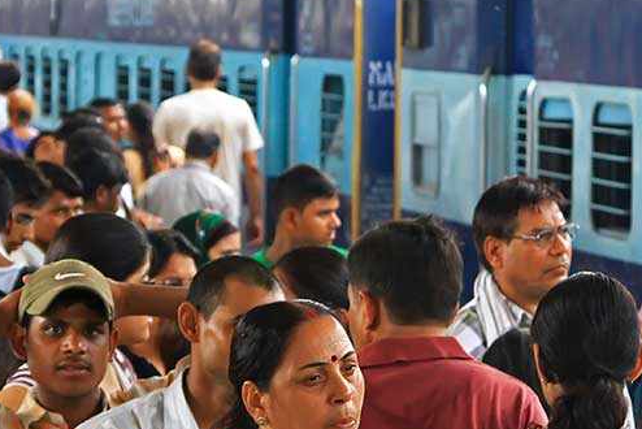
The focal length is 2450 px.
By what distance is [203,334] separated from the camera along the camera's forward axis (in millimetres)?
4319

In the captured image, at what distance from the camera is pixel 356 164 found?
12426 mm

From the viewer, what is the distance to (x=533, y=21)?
1055cm

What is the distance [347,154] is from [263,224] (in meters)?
1.21

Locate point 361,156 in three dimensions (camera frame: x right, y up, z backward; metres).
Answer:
(0.21, 0.29, -12.39)

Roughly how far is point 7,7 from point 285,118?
657 centimetres

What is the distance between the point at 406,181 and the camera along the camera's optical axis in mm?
11987

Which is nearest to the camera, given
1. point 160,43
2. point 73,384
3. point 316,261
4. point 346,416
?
point 346,416

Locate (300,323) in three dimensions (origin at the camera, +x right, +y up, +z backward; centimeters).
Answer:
(-3, -17, -373)

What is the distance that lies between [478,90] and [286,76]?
2.95 metres

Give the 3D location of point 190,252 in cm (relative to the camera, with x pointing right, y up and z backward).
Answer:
(-37, -11, -692)

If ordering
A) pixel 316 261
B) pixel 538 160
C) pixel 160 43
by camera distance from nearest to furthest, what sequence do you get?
pixel 316 261 < pixel 538 160 < pixel 160 43

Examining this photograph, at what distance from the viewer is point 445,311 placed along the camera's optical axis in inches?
186

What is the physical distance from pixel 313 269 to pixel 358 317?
0.93 metres

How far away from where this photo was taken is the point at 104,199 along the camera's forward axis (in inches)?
355

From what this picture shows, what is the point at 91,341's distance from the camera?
15.2 ft

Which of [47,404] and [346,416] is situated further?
[47,404]

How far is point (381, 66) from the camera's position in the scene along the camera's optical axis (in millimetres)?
12398

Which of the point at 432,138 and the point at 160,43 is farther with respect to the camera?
the point at 160,43

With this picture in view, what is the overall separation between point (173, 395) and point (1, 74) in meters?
10.6

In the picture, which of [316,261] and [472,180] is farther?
[472,180]

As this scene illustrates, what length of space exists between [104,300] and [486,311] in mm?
1529

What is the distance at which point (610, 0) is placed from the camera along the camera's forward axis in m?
9.60
